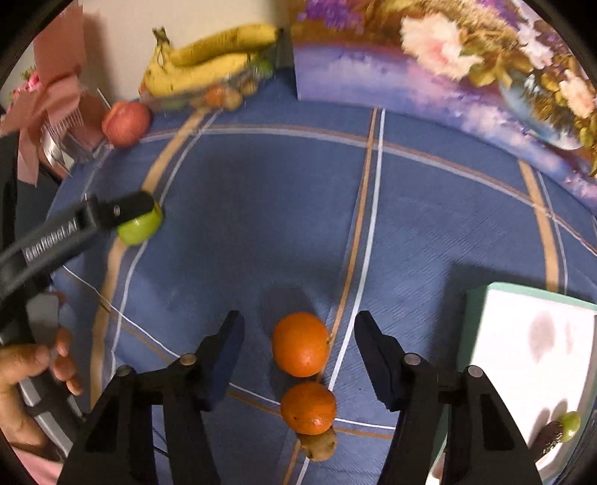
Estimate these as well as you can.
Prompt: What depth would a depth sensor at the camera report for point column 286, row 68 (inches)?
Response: About 10.2 in.

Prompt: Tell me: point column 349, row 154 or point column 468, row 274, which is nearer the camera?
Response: Point column 468, row 274.

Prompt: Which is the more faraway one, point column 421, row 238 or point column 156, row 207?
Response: Point column 156, row 207.

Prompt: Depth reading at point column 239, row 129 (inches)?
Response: About 8.5 in.

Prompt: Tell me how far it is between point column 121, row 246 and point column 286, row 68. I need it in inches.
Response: About 12.9 in.

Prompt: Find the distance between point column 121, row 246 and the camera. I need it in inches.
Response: About 7.6 in.

